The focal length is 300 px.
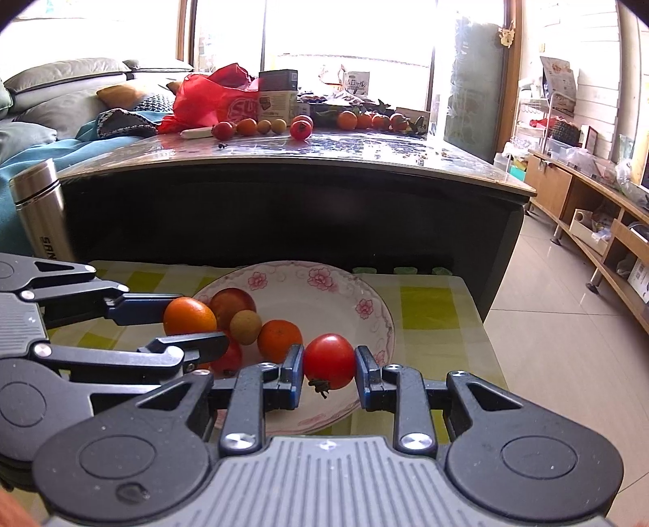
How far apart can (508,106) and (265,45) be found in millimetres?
2140

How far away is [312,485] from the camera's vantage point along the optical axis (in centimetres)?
4.2

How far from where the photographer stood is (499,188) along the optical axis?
0.839ft

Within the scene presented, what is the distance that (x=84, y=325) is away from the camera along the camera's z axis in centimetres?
26.0

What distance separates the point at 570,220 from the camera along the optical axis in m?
1.08

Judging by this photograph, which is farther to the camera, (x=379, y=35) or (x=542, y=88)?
(x=379, y=35)

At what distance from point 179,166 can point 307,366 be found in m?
0.25

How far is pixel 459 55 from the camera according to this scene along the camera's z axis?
72.24 inches

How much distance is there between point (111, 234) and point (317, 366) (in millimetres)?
366

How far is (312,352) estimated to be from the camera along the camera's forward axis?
0.13 meters

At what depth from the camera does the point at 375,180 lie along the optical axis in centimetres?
27.0

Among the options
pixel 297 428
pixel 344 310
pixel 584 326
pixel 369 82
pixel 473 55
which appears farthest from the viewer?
pixel 473 55

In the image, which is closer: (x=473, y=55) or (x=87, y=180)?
(x=87, y=180)

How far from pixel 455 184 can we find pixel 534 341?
633 millimetres

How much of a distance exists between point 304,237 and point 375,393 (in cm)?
24.1

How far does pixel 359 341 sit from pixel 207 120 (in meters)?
0.53

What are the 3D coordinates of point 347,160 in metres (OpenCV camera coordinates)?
(0.018, -0.109, 0.257)

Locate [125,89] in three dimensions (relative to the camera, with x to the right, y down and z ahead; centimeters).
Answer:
(-85.3, -81.1, 86.8)

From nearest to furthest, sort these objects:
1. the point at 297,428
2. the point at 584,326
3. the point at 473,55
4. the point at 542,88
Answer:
the point at 297,428 < the point at 584,326 < the point at 542,88 < the point at 473,55

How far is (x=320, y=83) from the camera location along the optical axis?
4.515ft

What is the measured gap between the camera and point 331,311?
27.2 cm

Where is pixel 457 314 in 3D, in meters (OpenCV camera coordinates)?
(0.126, 0.032, 0.272)
